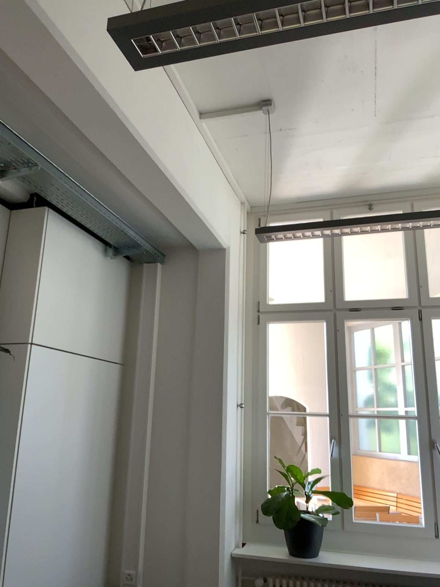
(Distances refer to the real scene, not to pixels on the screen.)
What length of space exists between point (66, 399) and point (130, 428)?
2.39 ft

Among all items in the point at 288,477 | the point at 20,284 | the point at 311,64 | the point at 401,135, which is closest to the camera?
the point at 311,64

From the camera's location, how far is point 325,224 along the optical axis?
8.49 ft

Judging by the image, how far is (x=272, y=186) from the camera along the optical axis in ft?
12.8

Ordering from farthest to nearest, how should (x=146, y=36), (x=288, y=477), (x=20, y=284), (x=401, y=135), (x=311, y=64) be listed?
(x=288, y=477) → (x=401, y=135) → (x=20, y=284) → (x=311, y=64) → (x=146, y=36)

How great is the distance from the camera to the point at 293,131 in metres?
3.13

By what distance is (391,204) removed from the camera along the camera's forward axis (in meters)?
4.00

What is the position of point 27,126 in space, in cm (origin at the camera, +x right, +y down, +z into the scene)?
(-90, -76, 231)

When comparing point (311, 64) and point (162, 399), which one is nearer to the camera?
point (311, 64)

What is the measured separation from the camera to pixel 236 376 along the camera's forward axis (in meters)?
3.67

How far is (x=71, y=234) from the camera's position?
124 inches

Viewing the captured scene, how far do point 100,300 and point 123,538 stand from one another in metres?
1.65

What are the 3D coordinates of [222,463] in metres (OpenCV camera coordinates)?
(0.02, 1.19, 3.32)

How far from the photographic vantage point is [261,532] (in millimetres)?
3670

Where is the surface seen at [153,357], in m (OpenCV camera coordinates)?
(-0.49, 0.53, 3.67)

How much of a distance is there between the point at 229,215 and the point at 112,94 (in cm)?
181

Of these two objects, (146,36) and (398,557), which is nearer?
(146,36)

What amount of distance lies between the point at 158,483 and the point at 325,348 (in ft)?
5.24

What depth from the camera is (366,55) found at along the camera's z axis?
246 centimetres

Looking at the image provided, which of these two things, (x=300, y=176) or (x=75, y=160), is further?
(x=300, y=176)

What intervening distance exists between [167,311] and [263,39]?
8.92 feet

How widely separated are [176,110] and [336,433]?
8.21 feet

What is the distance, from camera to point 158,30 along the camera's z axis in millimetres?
1170
